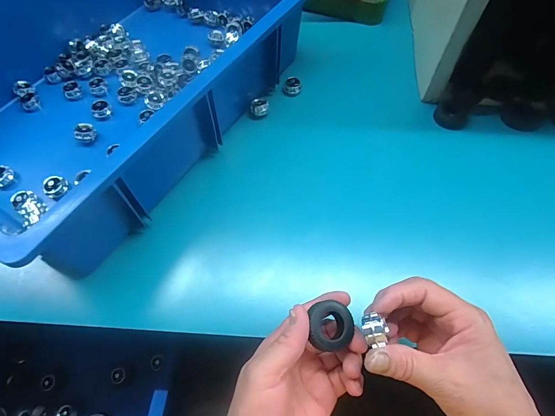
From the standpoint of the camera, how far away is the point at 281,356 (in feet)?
0.810

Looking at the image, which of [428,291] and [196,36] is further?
[196,36]

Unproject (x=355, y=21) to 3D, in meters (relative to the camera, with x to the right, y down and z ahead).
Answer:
(0.130, -0.310, 0.577)

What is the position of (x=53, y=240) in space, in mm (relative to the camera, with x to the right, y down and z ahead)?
(-177, 25, 273)

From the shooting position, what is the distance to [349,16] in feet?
1.877

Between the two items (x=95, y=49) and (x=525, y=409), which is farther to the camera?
(x=95, y=49)

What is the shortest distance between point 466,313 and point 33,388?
1.983 ft

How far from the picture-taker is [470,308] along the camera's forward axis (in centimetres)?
24.2

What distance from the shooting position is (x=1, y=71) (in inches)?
18.03

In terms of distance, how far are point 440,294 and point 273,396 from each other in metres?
0.137

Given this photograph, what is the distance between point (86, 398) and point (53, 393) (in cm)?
5.0

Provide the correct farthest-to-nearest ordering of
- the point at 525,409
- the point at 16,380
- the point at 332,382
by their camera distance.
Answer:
1. the point at 16,380
2. the point at 332,382
3. the point at 525,409

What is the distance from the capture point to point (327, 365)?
287 millimetres

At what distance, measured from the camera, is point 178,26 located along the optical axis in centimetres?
55.3

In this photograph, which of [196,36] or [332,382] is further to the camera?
[196,36]

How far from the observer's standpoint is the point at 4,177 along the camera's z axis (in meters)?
0.403

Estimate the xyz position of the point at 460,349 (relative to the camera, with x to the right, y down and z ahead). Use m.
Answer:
(0.124, 0.096, 0.236)

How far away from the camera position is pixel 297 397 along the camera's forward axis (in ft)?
0.881

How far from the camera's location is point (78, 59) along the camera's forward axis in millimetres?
499

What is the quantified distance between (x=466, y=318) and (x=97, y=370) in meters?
0.537

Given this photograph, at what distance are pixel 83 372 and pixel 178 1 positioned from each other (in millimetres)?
612

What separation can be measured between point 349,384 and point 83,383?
0.467 m

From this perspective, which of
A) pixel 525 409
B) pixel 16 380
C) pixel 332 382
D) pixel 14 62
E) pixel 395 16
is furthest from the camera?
pixel 395 16
